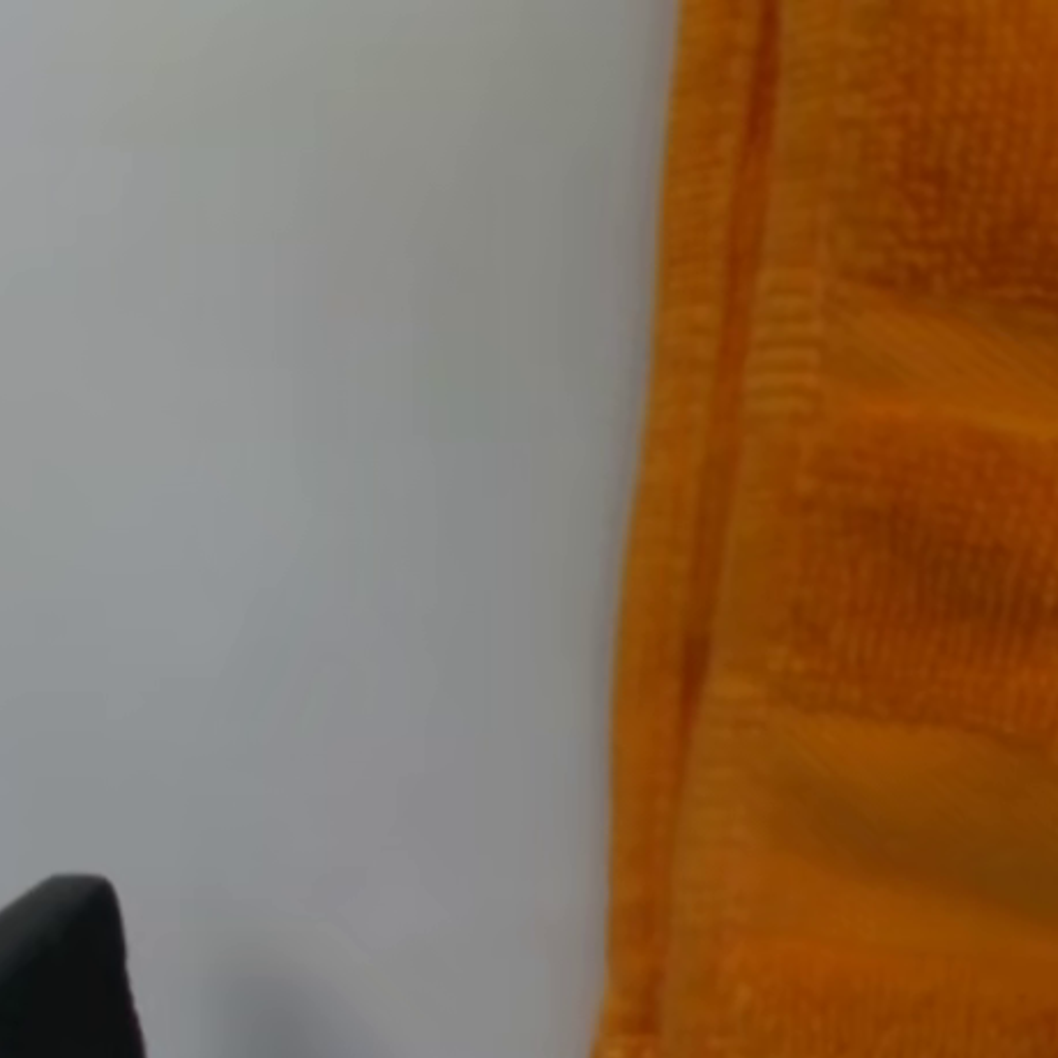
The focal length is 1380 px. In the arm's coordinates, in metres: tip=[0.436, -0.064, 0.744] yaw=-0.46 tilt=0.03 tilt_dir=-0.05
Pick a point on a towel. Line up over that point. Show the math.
Towel: at (987, 639)
Spot straight below the gripper: (656, 785)
Offset right in the image ≈ 0.031 m
Offset up in the image ≈ 0.018 m
Image right, in the arm's axes = (cos(yaw), sin(yaw)) = (cos(-0.46), sin(-0.46)) = (0.896, -0.444)
Image up, in the arm's axes = (-sin(yaw), cos(yaw)) = (0.444, 0.896)
Move = offset right × image right + offset up × image up = 0.031 × (0.896, -0.444) + 0.018 × (0.444, 0.896) = (0.036, 0.002) m
Target = tip + move = (0.436, -0.064) + (0.036, 0.002) = (0.472, -0.062) m
Length of the move = √(0.036² + 0.002²) = 0.036 m
Lined up already (within 0.02 m)? 0.036 ≥ 0.02, so no
